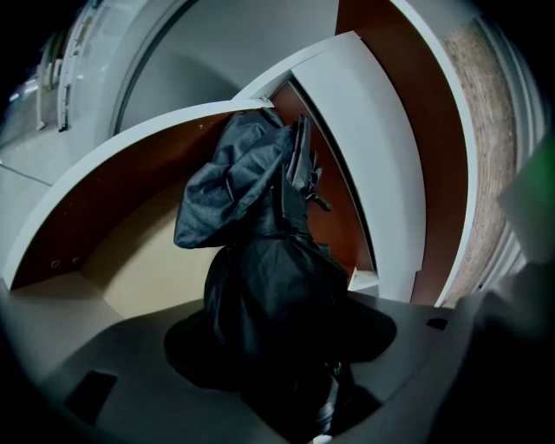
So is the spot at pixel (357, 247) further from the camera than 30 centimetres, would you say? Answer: no
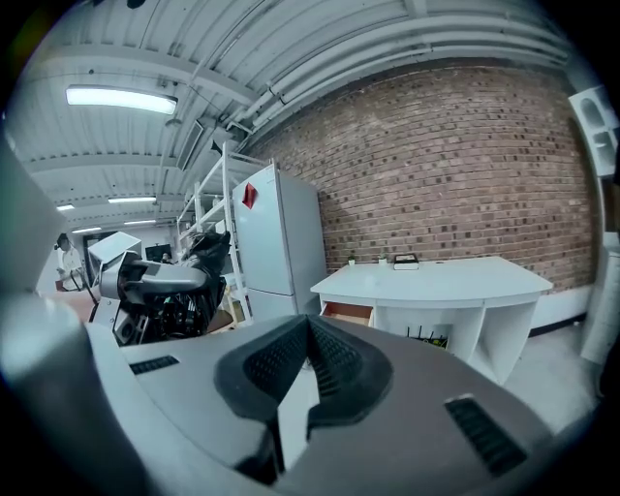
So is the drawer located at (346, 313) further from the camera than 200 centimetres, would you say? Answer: no
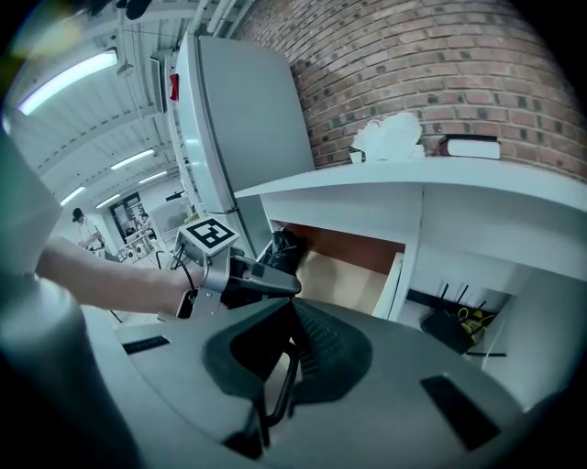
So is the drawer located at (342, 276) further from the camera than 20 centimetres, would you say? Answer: yes
